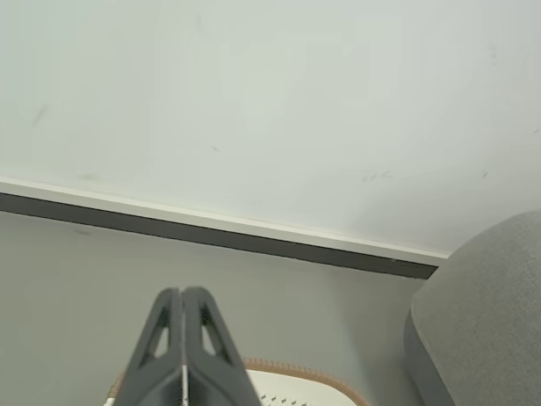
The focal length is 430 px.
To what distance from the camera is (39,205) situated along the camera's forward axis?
70.7 cm

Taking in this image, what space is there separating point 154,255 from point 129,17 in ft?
1.264

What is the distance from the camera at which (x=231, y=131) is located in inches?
28.22

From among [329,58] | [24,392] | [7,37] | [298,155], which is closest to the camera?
[24,392]

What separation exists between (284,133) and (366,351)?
39.8 cm

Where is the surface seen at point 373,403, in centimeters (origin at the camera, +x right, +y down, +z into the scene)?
(16.2, 31.3, 67.8)

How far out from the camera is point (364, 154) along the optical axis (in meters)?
0.799

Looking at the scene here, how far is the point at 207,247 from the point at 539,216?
0.507m

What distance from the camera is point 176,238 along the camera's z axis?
32.03 inches

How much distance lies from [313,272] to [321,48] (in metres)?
0.421

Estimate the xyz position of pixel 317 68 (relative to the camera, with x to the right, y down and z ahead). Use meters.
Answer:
(0.064, -0.193, 0.689)

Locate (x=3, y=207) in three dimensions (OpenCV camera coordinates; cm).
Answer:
(-46.8, 0.2, 69.1)

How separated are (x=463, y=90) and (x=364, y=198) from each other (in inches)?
8.81

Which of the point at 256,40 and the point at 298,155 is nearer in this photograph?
the point at 256,40

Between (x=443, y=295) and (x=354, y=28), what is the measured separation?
39.5 cm

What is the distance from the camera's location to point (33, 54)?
22.76 inches

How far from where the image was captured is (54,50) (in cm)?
58.3

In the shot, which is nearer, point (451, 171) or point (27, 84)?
point (27, 84)

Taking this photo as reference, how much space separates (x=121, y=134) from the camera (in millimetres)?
677

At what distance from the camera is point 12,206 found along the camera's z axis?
27.33 inches

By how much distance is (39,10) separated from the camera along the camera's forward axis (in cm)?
55.1

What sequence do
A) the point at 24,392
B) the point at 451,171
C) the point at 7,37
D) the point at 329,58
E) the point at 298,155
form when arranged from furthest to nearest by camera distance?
the point at 451,171
the point at 298,155
the point at 329,58
the point at 7,37
the point at 24,392

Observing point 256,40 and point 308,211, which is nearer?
point 256,40
